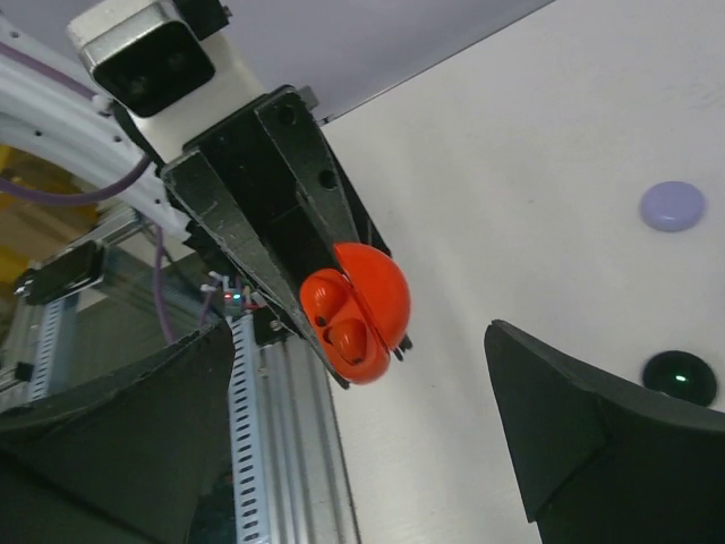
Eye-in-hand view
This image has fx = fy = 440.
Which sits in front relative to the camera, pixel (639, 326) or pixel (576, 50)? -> pixel (639, 326)
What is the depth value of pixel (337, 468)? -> 43 cm
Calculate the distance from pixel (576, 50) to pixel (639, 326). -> 37 cm
